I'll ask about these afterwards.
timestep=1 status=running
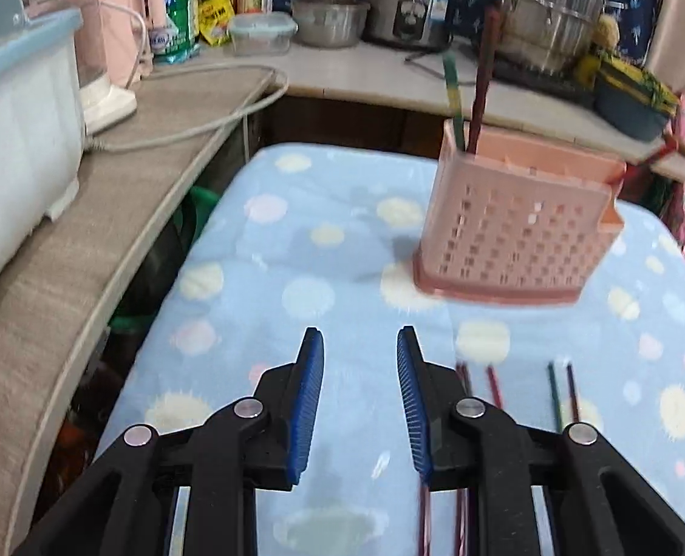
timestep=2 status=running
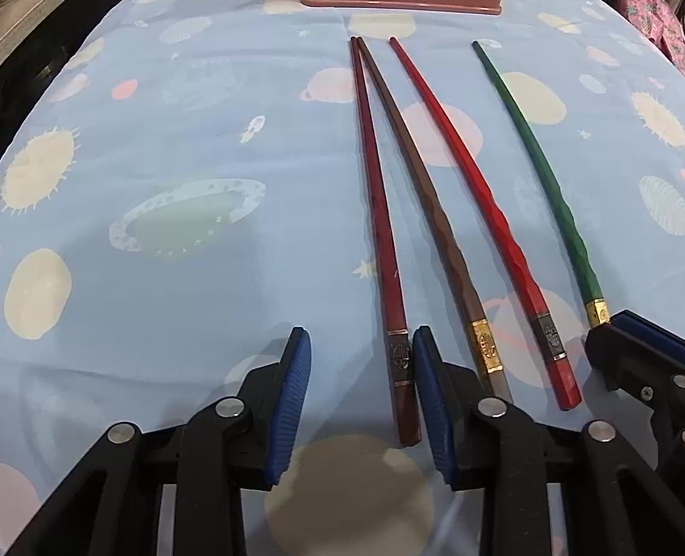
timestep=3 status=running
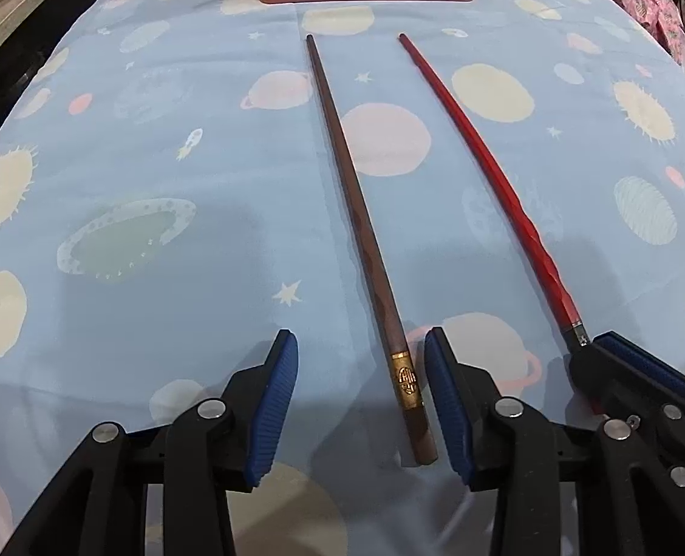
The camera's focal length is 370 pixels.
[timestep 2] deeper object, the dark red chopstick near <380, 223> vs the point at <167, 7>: the point at <167, 7>
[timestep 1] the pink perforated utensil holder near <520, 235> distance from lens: 0.278 metres
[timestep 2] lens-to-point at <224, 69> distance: 0.201 metres
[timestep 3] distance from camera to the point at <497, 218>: 0.152 metres
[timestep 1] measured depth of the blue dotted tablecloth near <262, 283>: 0.339 metres
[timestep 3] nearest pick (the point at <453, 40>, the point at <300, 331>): the point at <300, 331>
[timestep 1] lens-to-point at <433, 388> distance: 0.092 metres
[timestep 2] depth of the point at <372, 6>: 0.247 metres
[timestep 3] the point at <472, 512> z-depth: 0.106 metres
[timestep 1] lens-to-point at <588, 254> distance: 0.292 metres
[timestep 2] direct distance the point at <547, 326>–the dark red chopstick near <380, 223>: 0.080 metres
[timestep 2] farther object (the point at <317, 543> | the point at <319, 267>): the point at <319, 267>
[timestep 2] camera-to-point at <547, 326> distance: 0.130 metres
